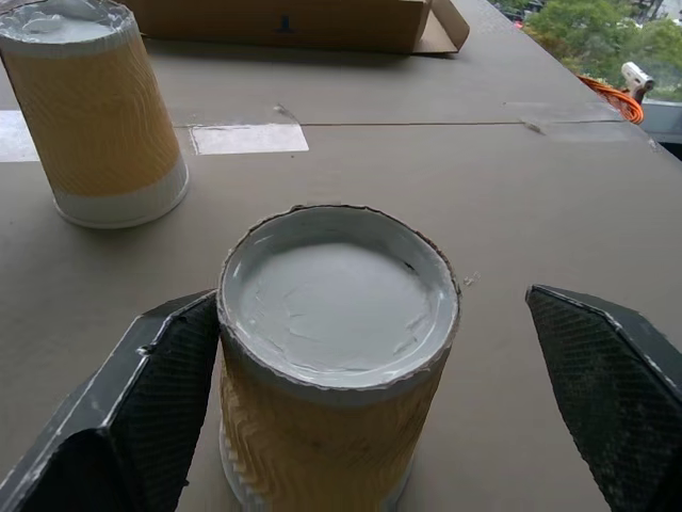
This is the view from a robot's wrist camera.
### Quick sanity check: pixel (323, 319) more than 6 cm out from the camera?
yes

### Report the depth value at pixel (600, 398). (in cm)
7.3 cm

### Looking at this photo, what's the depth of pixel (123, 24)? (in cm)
17.4 cm

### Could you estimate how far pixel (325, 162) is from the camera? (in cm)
25.9 cm

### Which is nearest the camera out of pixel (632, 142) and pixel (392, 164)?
pixel (392, 164)

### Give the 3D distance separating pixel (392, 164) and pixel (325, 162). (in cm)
4.3 cm

